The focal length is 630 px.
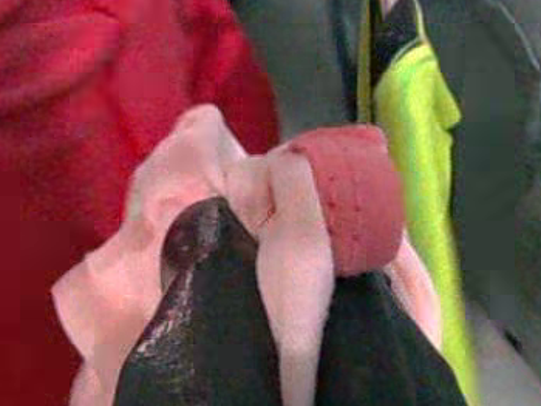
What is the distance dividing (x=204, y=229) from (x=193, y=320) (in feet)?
0.054

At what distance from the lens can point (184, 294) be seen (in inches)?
2.67

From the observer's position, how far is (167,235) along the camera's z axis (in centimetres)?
9.1

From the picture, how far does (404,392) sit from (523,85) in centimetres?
60.2

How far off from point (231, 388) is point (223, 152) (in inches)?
2.47

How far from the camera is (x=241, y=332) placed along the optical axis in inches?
2.51

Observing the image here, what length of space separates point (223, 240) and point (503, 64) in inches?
24.05

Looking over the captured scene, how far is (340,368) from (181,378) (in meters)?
0.016

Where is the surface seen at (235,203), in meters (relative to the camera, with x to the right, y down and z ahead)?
(-0.005, 0.000, 0.084)

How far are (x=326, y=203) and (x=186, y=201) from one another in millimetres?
48

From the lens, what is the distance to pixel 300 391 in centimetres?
6.2

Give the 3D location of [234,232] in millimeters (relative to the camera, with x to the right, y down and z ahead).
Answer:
(-4, 4, 77)

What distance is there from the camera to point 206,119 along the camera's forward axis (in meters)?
0.128

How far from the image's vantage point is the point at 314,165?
6.9 cm

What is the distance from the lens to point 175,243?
0.083 m

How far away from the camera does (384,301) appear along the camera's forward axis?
0.070 meters

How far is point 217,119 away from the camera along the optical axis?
12.9 centimetres

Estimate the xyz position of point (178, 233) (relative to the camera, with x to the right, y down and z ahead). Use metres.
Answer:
(-0.013, 0.004, 0.085)
